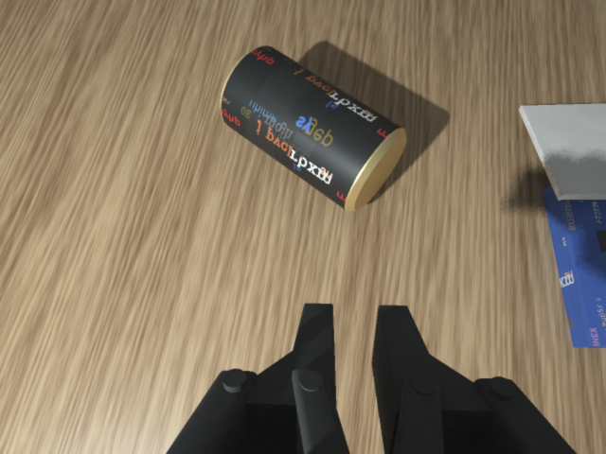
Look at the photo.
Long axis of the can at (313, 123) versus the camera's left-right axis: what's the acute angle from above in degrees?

40 degrees.

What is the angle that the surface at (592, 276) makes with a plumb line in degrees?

90 degrees.

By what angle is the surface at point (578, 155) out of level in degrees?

17 degrees.

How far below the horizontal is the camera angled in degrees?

70 degrees.

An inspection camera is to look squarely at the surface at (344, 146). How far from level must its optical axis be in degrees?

68 degrees.

